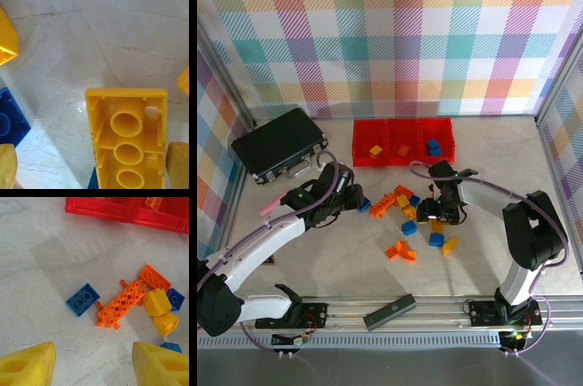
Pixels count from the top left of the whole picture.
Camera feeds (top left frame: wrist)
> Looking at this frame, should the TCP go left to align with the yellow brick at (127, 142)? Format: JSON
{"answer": false}
